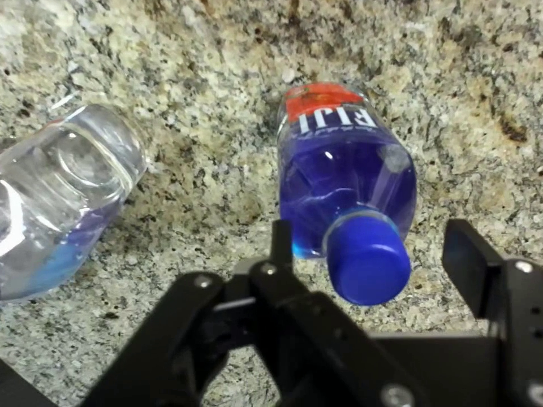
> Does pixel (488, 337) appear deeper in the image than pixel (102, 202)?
no
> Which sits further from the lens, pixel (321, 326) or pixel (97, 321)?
pixel (97, 321)
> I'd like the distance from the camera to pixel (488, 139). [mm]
311
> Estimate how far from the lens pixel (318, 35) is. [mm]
278
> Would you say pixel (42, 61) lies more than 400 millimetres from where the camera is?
no
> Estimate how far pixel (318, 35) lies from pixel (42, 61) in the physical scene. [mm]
186
